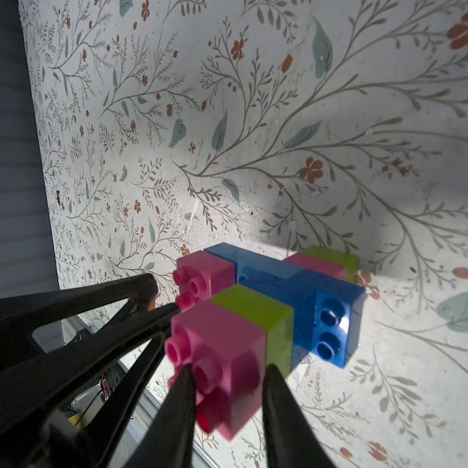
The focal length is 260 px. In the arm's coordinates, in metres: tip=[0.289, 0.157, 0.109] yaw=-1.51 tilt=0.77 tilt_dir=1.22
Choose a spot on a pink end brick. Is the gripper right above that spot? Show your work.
Pink end brick: at (217, 342)
Spot straight below the gripper: (234, 378)
Offset right in the image ≈ -0.001 m
Offset up in the image ≈ 0.017 m
Image right, in the arm's axes = (cos(yaw), sin(yaw)) = (cos(-1.51), sin(-1.51)) = (0.061, -0.998)
Image up, in the arm's axes = (-sin(yaw), cos(yaw)) = (0.998, 0.061)
Move = offset right × image right + offset up × image up = -0.001 × (0.061, -0.998) + 0.017 × (0.998, 0.061) = (0.017, 0.002) m
New position = tip + move = (0.289, 0.157) + (0.017, 0.002) = (0.306, 0.159) m
Length of the move = √(0.017² + 0.002²) = 0.017 m
Lined up (within 0.02 m)? 0.017 < 0.02, so yes
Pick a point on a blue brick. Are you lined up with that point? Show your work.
Blue brick: at (253, 264)
Spot straight below the gripper: (234, 378)
Offset right in the image ≈ -0.031 m (measured parallel to the ground, though from here the point appears right of the landing spot)
Offset up in the image ≈ 0.023 m
Image right, in the arm's axes = (cos(yaw), sin(yaw)) = (cos(-1.51), sin(-1.51)) = (0.061, -0.998)
Image up, in the arm's axes = (-sin(yaw), cos(yaw)) = (0.998, 0.061)
Move = offset right × image right + offset up × image up = -0.031 × (0.061, -0.998) + 0.023 × (0.998, 0.061) = (0.021, 0.032) m
New position = tip + move = (0.289, 0.157) + (0.021, 0.032) = (0.310, 0.189) m
Length of the move = √(0.021² + 0.032²) = 0.038 m
Lined up (within 0.02 m)? 0.038 ≥ 0.02, so no
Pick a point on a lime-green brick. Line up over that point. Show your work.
Lime-green brick: at (344, 259)
Spot straight below the gripper: (234, 378)
Offset right in the image ≈ 0.003 m
Offset up in the image ≈ 0.022 m
Image right, in the arm's axes = (cos(yaw), sin(yaw)) = (cos(-1.51), sin(-1.51)) = (0.061, -0.998)
Image up, in the arm's axes = (-sin(yaw), cos(yaw)) = (0.998, 0.061)
Move = offset right × image right + offset up × image up = 0.003 × (0.061, -0.998) + 0.022 × (0.998, 0.061) = (0.022, -0.002) m
New position = tip + move = (0.289, 0.157) + (0.022, -0.002) = (0.311, 0.155) m
Length of the move = √(0.022² + (-0.002)²) = 0.022 m
Lined up before the move (within 0.02 m)? 0.022 ≥ 0.02, so no
